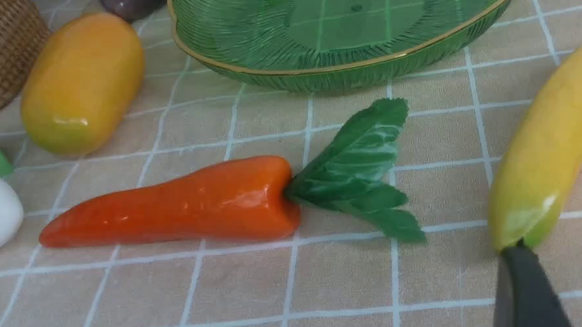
Q1. For the surface at (262,223) and the surface at (184,121), whose distance to the camera is larger?
A1. It's the surface at (184,121).

Q2. Using depth, how far is the surface at (389,213) from the surface at (91,151)? No need to be exact.
A2. Approximately 188 mm.

Q3. In this photo, does the surface at (389,213) lie less than 130 mm from the point the shot was taken from? Return a boolean.
A3. False

Q4. Need depth of the surface at (446,214) from the camera. No need to be exact.
A4. The camera is 271 mm from the surface at (446,214).

Q5. In this picture, how far from the camera is the surface at (91,151)? No need to be exact.
A5. Around 361 mm.

Q6. the surface at (49,170) vs the surface at (183,299), which is further away
A6. The surface at (49,170), by depth.

Q7. How distant is the surface at (49,170) from the surface at (262,223)? No need to be exact.
A7. approx 173 mm

